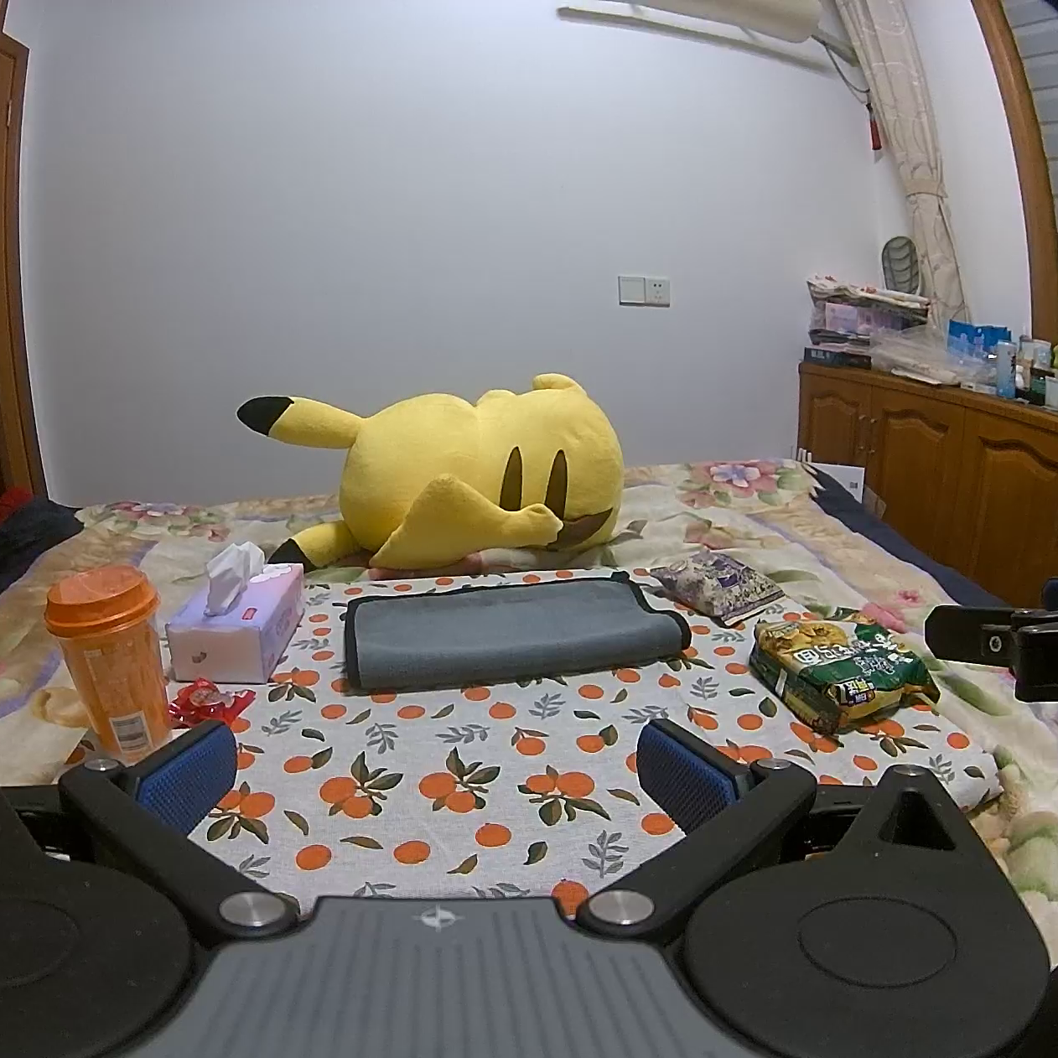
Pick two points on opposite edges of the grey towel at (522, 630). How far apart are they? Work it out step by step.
Real size ≈ 29.7 cm
Edges: (345, 648), (680, 615)
Size in the image = √((680 - 345)² + (648 - 615)²) = 337 px
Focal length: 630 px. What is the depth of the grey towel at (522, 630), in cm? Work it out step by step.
Depth = focal length · real size / size in the image = 630 · 29.7 / 337 = 55.5 cm
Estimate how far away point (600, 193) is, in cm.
159.9
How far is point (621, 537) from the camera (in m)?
0.888
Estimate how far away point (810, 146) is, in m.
1.503
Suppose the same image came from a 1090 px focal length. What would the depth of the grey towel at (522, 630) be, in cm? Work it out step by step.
Depth = focal length · real size / size in the image = 1090 · 29.7 / 337 = 96.1 cm
